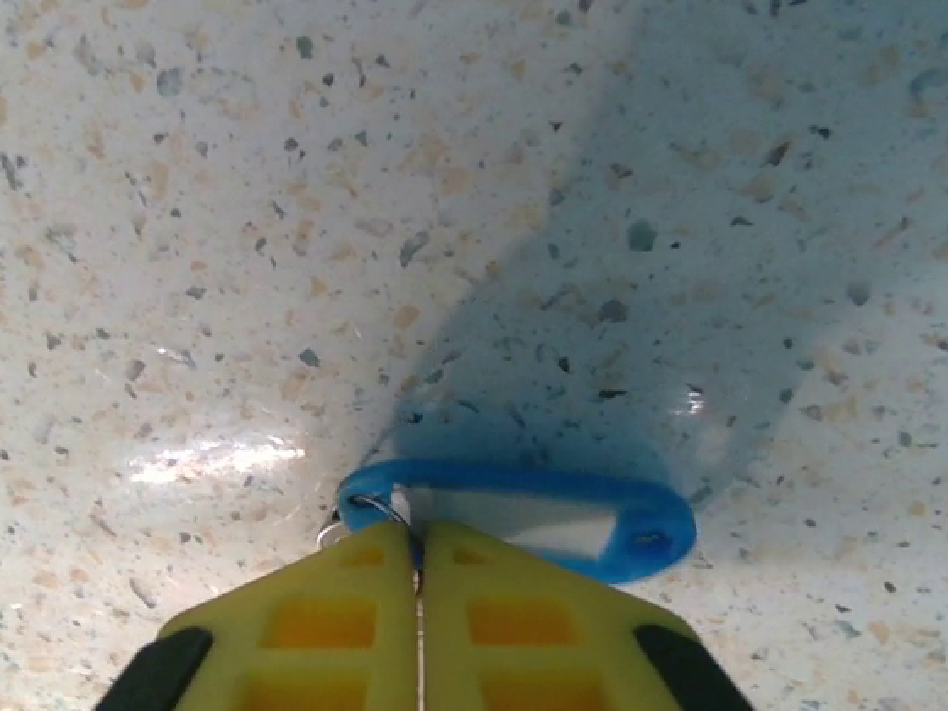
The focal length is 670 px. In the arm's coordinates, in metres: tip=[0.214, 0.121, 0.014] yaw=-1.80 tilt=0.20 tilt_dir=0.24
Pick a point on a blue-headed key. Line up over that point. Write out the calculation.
Blue-headed key: pixel (545, 481)
Spot straight below the gripper: (423, 536)
Offset right in the picture ≈ 0.017 m
Offset up in the picture ≈ 0.011 m
Picture right, in the arm's axes = (cos(yaw), sin(yaw)) = (cos(-1.80), sin(-1.80)) = (-0.227, -0.974)
Picture up, in the arm's axes = (-sin(yaw), cos(yaw)) = (0.974, -0.227)
Move = offset right × picture right + offset up × picture up = 0.017 × (-0.227, -0.974) + 0.011 × (0.974, -0.227) = (0.007, -0.019) m
Target = tip + move = (0.214, 0.121) + (0.007, -0.019) = (0.221, 0.102) m
Distance to move = √(0.007² + (-0.019)²) = 0.02025 m
Already lined up (within 0.02 m)? 0.02025 ≥ 0.02, so no
